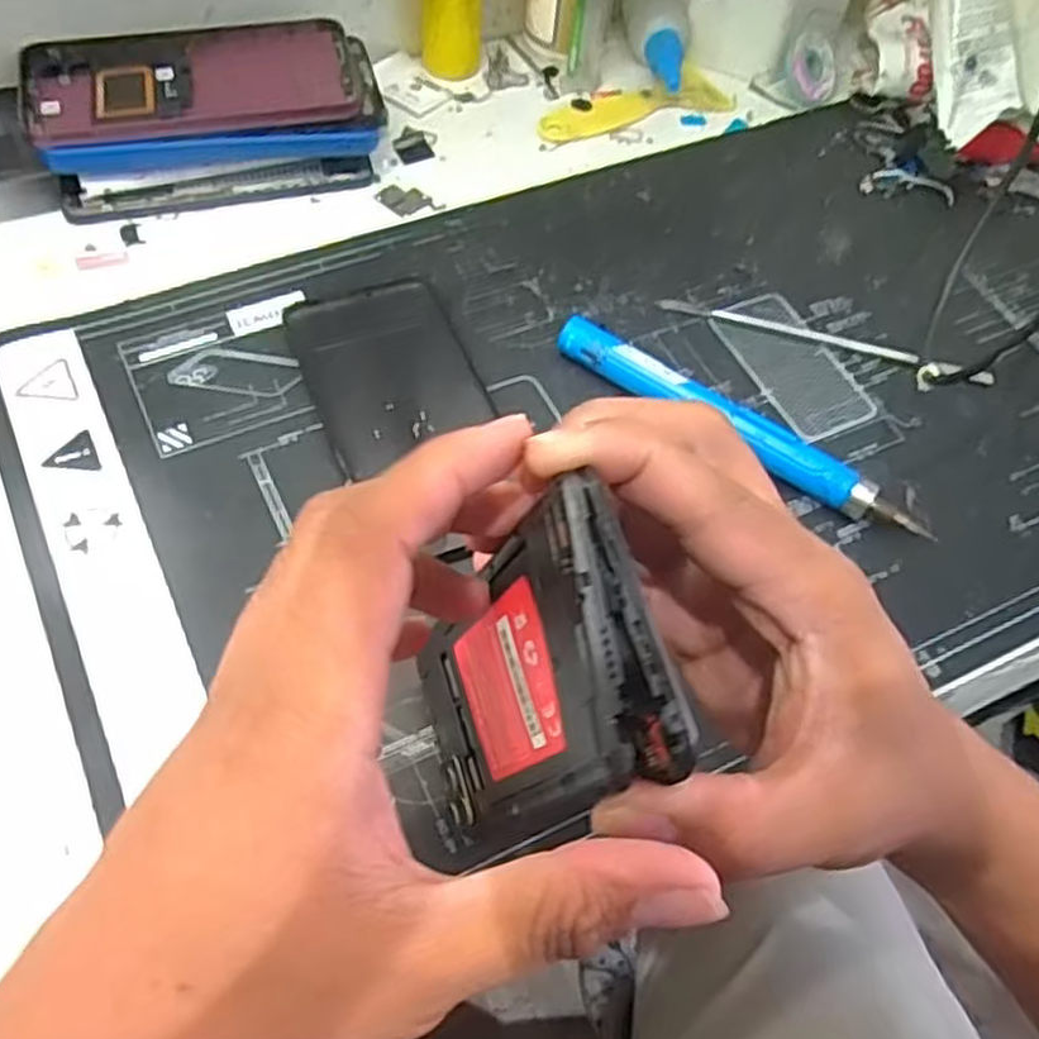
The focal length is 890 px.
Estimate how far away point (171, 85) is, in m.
0.465
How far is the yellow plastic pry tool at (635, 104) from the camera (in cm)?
54.5
